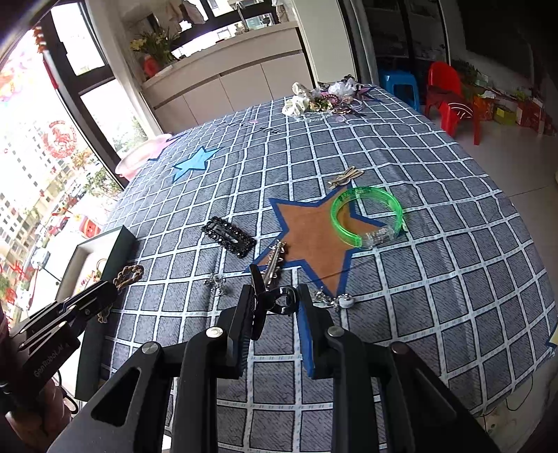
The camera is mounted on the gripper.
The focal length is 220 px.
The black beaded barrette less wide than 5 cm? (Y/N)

Y

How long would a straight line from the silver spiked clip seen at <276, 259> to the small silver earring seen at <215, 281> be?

6.8 cm

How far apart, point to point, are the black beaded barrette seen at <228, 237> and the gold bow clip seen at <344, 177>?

16.0 cm

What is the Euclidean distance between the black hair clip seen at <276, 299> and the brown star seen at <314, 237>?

11.4 cm

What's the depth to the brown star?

21.6 cm

